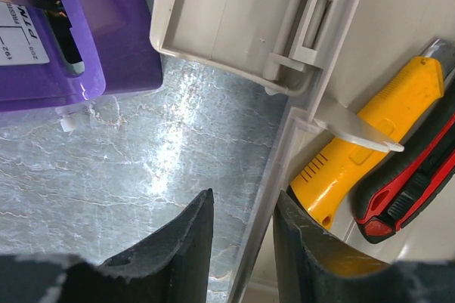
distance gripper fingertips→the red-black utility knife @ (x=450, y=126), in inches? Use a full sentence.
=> The gap from the gripper tips to the red-black utility knife @ (x=450, y=126) is around 5.2 inches.
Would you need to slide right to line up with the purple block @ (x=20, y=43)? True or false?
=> false
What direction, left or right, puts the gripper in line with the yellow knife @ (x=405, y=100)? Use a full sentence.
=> With the gripper as reference, the yellow knife @ (x=405, y=100) sits to the right.
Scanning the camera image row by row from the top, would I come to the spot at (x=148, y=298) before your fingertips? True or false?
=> False.
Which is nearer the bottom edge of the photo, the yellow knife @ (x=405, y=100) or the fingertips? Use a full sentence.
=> The fingertips are nearer the bottom of the photo than the yellow knife @ (x=405, y=100).
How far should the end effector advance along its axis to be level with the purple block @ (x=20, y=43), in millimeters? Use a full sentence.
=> The along-axis distance from the fingertips to the purple block @ (x=20, y=43) works out to 27 millimeters.
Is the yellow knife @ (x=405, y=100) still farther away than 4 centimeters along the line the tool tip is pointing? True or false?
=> true
